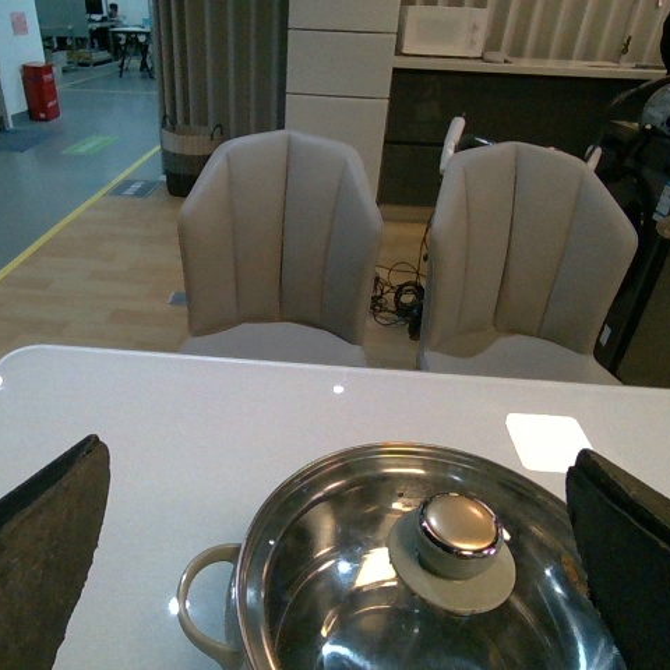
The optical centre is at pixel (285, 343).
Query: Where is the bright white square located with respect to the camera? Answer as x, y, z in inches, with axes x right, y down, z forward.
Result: (12.6, 4.7, 26.5)
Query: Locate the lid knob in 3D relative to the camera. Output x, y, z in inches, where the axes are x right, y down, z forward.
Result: (3.7, 4.0, 11.9)
